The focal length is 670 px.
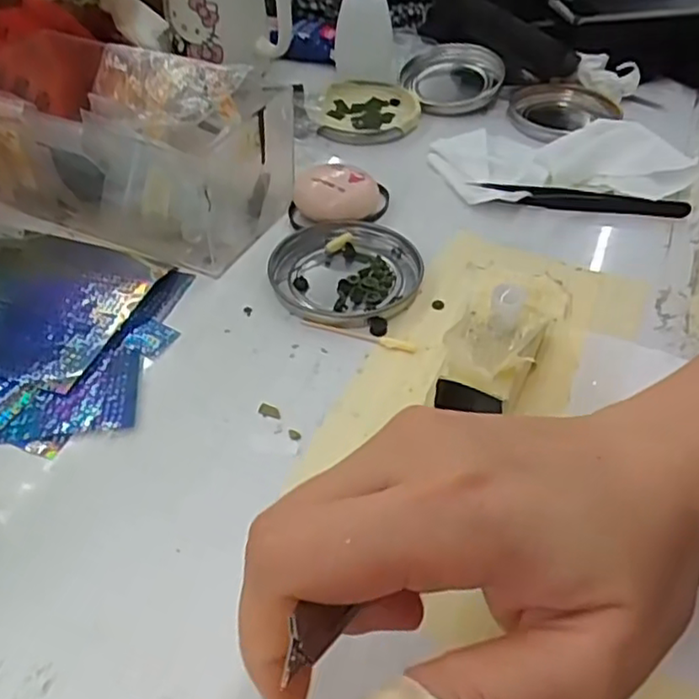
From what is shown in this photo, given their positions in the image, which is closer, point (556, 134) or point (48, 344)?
point (48, 344)

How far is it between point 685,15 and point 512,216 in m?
0.270

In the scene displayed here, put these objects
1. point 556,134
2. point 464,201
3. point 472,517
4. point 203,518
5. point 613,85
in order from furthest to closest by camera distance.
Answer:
point 613,85 → point 556,134 → point 464,201 → point 203,518 → point 472,517

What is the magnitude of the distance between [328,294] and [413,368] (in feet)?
0.225

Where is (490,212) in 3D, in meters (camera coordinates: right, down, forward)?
(0.085, -0.082, 0.404)

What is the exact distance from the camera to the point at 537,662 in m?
0.136

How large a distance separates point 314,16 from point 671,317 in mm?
425

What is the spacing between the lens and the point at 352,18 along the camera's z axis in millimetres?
494

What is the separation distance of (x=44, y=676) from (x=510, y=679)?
15.7cm

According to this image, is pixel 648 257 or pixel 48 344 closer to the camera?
pixel 48 344

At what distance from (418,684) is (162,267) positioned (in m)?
0.288

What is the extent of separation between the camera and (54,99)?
0.429m

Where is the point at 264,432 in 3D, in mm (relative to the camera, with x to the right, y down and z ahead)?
(-36, 35, 286)

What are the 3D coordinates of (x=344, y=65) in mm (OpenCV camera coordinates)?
(-3, -221, 525)

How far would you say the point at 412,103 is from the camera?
48.7 centimetres

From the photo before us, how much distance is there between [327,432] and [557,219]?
0.216m

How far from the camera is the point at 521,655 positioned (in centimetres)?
13.7

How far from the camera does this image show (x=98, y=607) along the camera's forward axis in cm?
23.2

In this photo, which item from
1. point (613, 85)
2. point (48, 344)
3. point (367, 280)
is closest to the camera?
point (48, 344)

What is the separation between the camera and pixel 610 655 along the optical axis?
140 millimetres

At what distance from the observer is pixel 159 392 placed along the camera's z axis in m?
0.299

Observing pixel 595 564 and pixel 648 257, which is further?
pixel 648 257

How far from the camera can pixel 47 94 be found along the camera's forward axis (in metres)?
0.425
